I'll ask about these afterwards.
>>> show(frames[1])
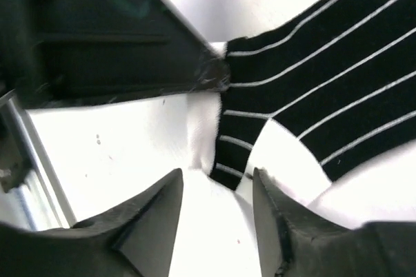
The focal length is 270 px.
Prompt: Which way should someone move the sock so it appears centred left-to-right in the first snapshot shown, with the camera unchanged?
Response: Left

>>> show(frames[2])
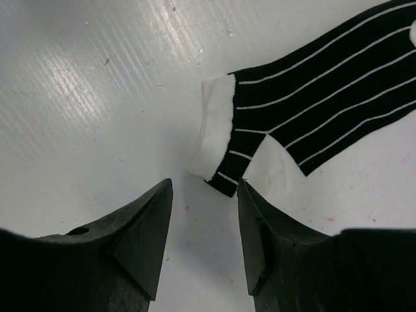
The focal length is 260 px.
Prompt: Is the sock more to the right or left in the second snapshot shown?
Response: Right

